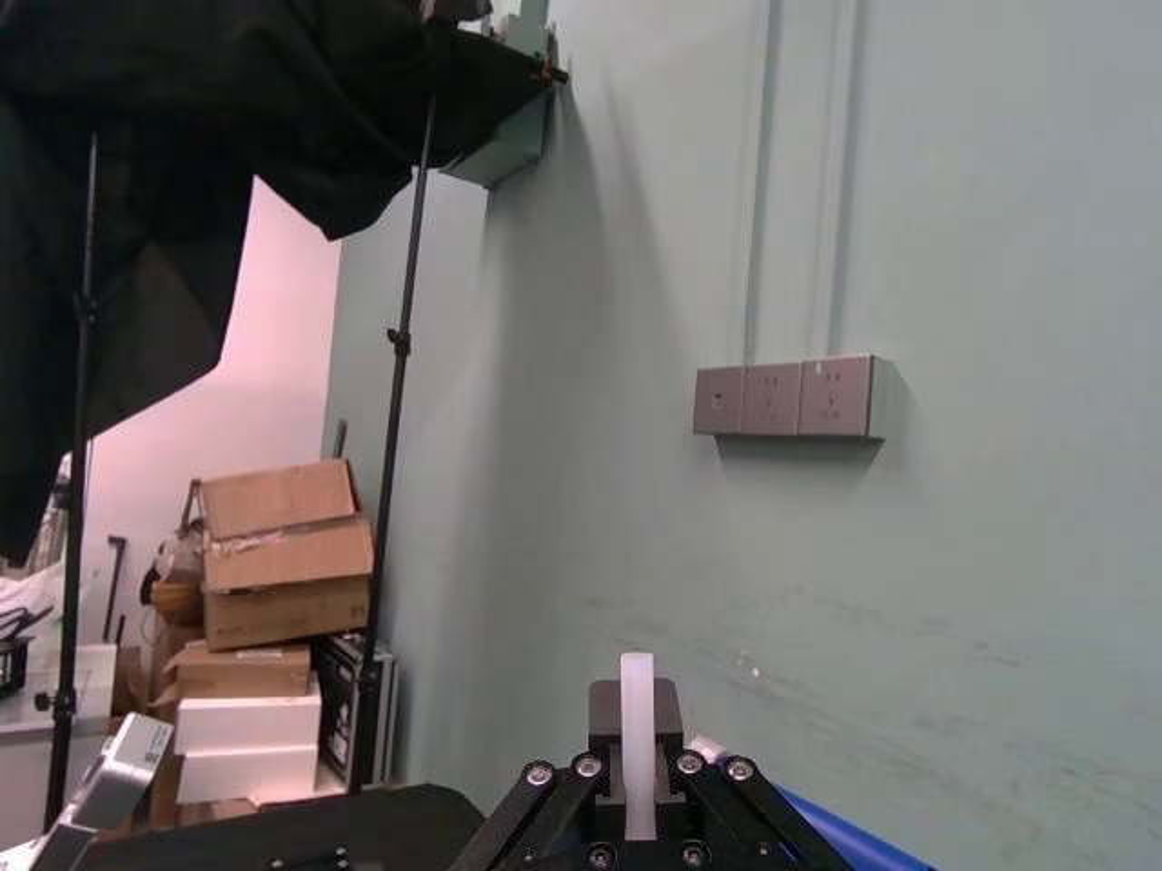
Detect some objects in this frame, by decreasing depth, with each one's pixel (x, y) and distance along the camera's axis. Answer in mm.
- cardboard box: [131, 688], 2132 mm
- cardboard box: [171, 641], 1948 mm
- cardboard box: [287, 552], 1727 mm
- cardboard box: [200, 672], 1617 mm
- white box: [282, 773], 1602 mm
- white box: [204, 724], 1558 mm
- cardboard box: [189, 815], 1531 mm
- grey electrical box: [520, 142], 1387 mm
- black cloth: [325, 102], 1058 mm
- black cloth: [420, 828], 782 mm
- wall power outlet: [848, 396], 745 mm
- silver metal device: [109, 792], 344 mm

